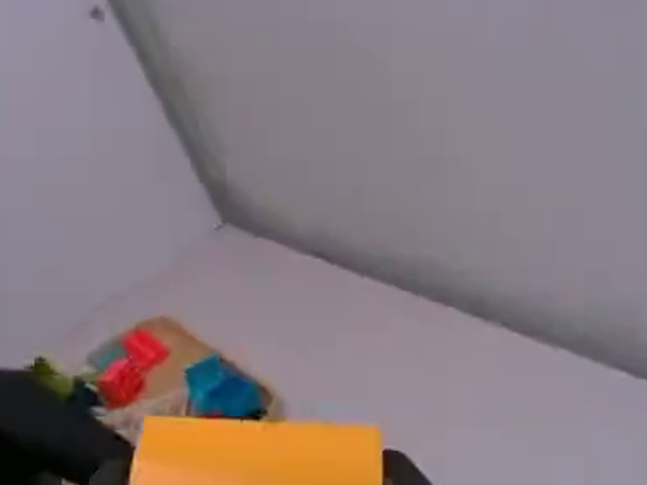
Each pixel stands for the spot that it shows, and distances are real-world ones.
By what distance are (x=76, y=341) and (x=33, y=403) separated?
64.8 centimetres

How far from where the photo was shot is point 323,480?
86mm

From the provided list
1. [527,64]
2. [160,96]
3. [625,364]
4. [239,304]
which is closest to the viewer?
[527,64]

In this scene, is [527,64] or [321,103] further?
[321,103]

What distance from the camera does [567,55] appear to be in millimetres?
379

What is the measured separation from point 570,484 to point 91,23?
2.235ft

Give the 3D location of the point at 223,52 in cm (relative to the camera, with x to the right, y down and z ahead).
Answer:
(-10.0, -19.1, 66.8)

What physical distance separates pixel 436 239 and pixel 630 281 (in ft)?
0.546

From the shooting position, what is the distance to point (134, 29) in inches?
31.20

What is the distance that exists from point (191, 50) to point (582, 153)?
0.456 metres

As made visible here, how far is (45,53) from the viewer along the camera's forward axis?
740 millimetres

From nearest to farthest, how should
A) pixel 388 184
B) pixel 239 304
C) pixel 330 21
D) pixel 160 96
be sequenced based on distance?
pixel 330 21 < pixel 388 184 < pixel 239 304 < pixel 160 96

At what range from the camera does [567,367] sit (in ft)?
1.524

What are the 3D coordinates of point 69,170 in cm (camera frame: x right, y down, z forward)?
(-30.3, -8.6, 77.7)

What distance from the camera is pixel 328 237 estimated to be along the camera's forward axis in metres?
0.709

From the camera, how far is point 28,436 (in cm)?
14.6

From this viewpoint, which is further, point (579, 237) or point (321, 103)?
point (321, 103)

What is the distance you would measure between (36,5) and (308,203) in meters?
0.380

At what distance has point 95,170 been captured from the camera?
0.794 meters

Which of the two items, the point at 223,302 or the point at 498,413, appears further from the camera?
the point at 223,302

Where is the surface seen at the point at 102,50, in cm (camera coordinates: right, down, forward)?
(-26.3, -22.9, 77.7)

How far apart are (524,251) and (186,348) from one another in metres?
0.334

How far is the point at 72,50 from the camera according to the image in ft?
2.485
